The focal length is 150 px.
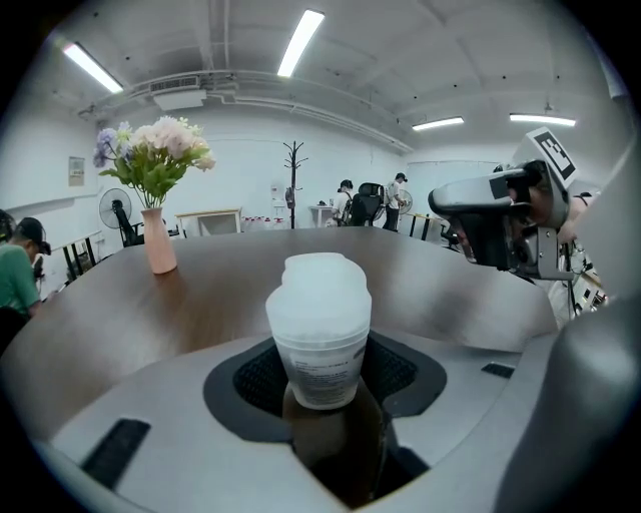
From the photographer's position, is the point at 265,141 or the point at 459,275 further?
the point at 265,141

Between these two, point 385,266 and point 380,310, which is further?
point 385,266

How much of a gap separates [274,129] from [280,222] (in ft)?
6.24

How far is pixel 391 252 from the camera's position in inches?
15.69

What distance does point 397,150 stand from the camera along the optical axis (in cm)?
375.0

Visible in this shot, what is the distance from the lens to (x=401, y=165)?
3.96m

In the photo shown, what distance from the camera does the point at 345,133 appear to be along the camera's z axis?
117.82 inches

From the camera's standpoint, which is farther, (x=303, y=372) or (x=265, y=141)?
(x=265, y=141)

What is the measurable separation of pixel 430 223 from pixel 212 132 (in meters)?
5.15

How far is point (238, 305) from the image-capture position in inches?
6.87

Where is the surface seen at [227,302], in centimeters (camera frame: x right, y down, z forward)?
(-12.3, 6.2, 17.6)

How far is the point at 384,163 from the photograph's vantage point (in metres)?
3.73

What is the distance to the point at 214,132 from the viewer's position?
1.96 m

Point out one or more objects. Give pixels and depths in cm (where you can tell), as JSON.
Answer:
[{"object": "white lid", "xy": [318, 285]}, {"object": "cotton swab container", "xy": [318, 337], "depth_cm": 6.8}]

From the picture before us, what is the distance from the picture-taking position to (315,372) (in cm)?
7.2

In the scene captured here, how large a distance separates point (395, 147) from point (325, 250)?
16.623 ft

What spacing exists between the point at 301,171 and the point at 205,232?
2278 millimetres

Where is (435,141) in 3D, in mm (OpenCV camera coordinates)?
(3020, -3014, 2898)
